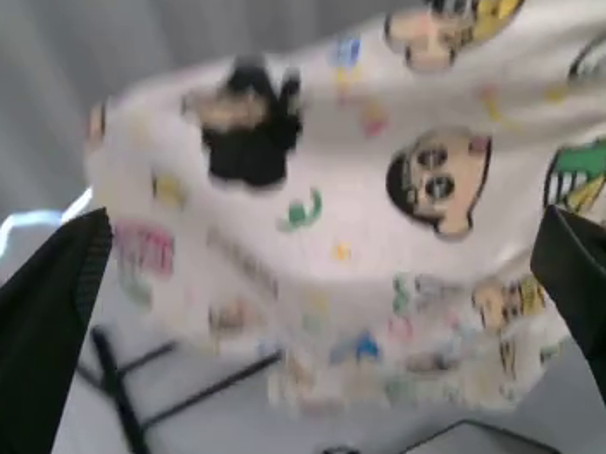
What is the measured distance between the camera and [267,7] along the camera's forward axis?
4.324ft

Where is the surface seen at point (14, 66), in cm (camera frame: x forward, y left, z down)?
(112.5, 58.9, -32.9)

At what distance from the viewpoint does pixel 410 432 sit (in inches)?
45.31

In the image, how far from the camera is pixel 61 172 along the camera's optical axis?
1.386 metres

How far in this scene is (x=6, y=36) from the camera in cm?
107.3

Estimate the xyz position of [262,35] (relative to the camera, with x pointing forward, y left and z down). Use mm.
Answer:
(1366, 98, -465)

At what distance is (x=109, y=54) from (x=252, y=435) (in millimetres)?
878

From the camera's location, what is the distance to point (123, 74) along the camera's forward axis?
1.271m

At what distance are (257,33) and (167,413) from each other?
90.5cm

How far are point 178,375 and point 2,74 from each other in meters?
0.737

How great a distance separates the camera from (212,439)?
45.64 inches

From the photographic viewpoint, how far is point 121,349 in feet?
4.181

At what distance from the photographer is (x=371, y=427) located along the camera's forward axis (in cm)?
115.6

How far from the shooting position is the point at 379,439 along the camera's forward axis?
3.764 feet

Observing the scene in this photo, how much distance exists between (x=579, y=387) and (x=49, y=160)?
4.287ft

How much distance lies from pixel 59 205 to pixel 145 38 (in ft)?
1.738

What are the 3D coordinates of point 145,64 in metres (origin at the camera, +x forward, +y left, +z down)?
(1.274, 0.359, -0.372)
